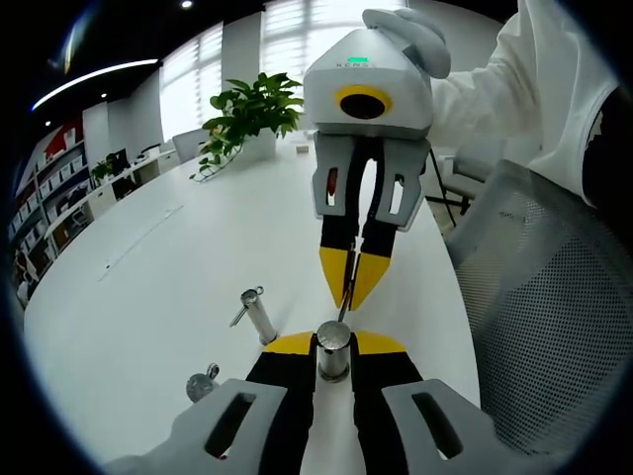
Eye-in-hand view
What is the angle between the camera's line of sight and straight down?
56 deg.

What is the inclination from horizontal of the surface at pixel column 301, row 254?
0 deg.

